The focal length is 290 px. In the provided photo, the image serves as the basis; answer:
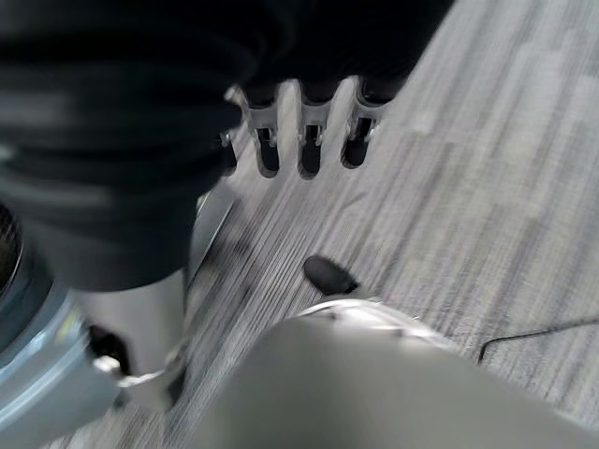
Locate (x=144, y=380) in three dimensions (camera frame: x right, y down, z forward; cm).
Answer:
(-4.3, 4.3, 9.0)

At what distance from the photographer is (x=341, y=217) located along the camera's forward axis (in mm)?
569

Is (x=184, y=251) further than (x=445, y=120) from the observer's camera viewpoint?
No

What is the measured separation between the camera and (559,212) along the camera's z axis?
0.52 meters

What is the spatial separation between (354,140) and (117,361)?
0.14 m

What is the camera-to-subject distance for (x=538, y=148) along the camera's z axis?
0.55 m

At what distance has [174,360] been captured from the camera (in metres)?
0.10

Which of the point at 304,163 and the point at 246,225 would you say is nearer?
the point at 304,163

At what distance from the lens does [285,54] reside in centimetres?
7.6

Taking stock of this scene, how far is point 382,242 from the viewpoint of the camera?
0.55 meters

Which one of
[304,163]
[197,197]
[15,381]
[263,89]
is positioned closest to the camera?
[197,197]

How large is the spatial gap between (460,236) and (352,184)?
8.52 inches

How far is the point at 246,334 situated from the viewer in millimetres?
554

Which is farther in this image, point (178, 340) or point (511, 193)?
point (511, 193)

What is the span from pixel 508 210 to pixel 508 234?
43 millimetres

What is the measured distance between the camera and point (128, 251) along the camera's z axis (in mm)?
60

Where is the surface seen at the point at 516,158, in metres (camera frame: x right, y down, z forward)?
(0.430, -0.149, 0.549)

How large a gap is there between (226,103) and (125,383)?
0.09 meters

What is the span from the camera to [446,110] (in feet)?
1.93

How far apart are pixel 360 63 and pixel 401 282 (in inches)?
19.81

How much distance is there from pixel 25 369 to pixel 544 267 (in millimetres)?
758

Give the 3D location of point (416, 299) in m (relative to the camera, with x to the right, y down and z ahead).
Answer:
(0.234, 0.109, 0.524)

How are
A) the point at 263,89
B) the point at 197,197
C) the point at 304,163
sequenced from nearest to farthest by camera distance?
1. the point at 197,197
2. the point at 263,89
3. the point at 304,163
